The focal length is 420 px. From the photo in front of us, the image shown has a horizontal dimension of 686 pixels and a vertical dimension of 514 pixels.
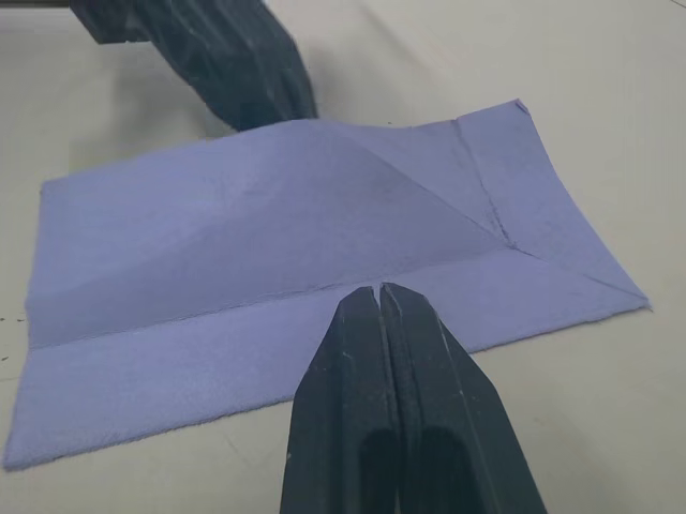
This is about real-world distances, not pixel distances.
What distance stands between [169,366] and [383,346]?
0.06 metres

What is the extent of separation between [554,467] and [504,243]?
0.06m

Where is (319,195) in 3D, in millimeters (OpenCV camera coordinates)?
(-7, -16, 113)

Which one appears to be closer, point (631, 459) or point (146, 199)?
point (631, 459)

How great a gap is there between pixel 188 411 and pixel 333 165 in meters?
0.07

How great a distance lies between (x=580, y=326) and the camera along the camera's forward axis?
9.9 centimetres

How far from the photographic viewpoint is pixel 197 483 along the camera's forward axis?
8.3 cm

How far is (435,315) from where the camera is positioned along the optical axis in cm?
7.8

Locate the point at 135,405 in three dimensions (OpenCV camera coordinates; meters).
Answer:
(-0.047, 0.034, 0.092)

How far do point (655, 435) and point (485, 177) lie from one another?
0.250 ft

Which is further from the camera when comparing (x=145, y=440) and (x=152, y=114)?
(x=152, y=114)

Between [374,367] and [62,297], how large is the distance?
0.08 meters

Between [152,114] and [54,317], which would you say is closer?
[54,317]

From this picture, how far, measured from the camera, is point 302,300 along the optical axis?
0.348ft

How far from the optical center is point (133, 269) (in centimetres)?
10.3

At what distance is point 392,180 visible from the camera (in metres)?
0.12

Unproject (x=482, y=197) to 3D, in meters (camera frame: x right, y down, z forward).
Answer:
(0.040, -0.017, 0.121)

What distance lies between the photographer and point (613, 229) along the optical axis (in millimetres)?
113

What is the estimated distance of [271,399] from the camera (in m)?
0.09

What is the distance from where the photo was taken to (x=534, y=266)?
0.359 ft

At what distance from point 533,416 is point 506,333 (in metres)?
0.02
